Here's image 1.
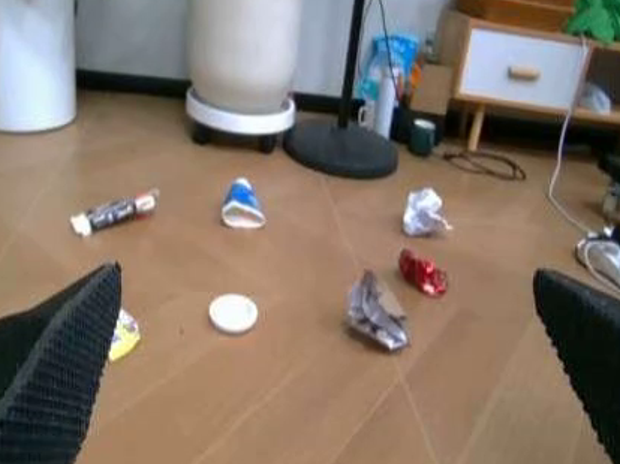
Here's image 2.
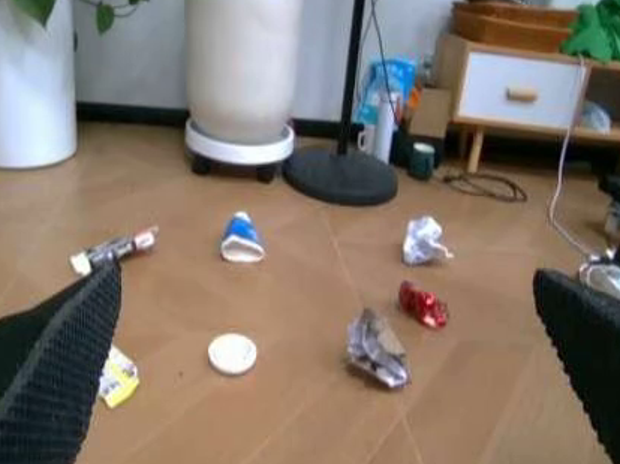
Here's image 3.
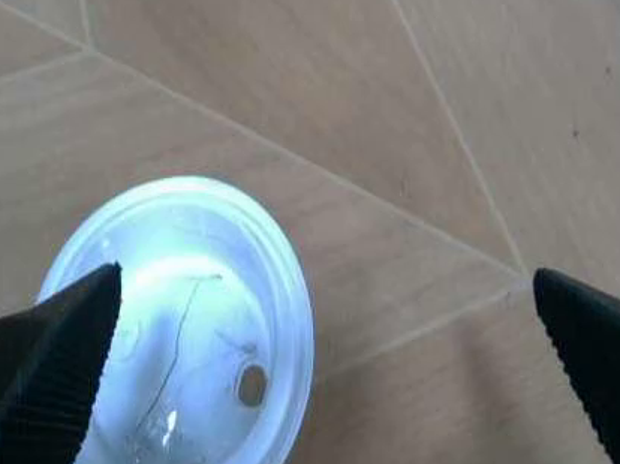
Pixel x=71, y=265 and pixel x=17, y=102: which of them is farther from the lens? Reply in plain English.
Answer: I think pixel x=17, y=102.
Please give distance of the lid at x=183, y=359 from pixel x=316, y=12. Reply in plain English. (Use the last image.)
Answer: Close to 144 mm.
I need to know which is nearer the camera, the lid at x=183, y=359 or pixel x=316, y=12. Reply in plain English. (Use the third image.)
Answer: Pretty sure it's the lid at x=183, y=359.
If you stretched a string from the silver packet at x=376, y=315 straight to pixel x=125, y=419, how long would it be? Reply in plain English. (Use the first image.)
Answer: Approximately 482 mm.
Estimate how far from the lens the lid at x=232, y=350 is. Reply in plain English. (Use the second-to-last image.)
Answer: The lid at x=232, y=350 sits about 939 mm away.
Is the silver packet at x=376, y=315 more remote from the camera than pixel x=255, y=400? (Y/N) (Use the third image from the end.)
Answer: Y
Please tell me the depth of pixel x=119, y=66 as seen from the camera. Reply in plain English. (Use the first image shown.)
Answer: Around 1994 mm.
